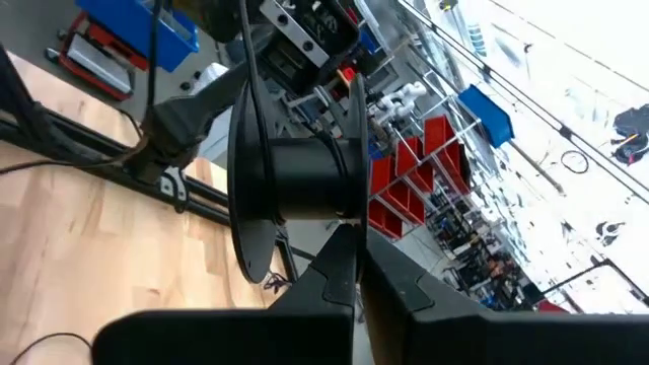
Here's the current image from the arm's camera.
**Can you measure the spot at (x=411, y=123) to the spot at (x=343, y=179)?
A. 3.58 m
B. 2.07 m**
A.

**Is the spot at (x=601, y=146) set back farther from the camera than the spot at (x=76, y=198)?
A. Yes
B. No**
A.

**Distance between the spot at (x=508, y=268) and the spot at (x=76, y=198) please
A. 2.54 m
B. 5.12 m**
B.

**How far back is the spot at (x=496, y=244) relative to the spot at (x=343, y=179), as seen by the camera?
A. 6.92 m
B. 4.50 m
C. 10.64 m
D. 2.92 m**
B.

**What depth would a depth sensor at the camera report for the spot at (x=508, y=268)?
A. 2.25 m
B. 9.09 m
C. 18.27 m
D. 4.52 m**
D.

